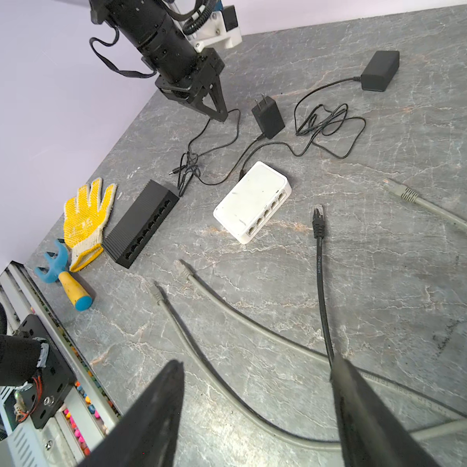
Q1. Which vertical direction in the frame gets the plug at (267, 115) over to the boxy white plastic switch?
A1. down

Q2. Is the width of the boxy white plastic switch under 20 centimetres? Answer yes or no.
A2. yes

